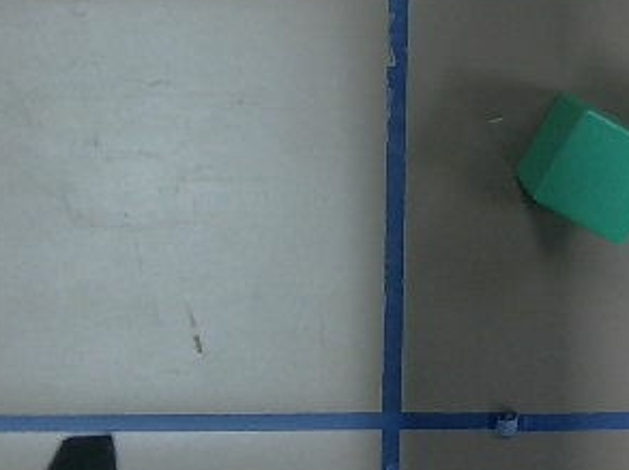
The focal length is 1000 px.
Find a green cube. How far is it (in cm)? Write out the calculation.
Location: (591, 170)
Edges: (567, 215), (619, 124)
Apparent size = √((619 − 567)² + (215 − 124)²) = 105 px
Real size ≈ 4.8 cm
Distance from the camera = focal length × real size / apparent size = 1000 × 4.8 / 105 = 45.7 cm
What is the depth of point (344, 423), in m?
0.532
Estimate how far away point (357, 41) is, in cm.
49.5
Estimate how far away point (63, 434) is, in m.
0.530
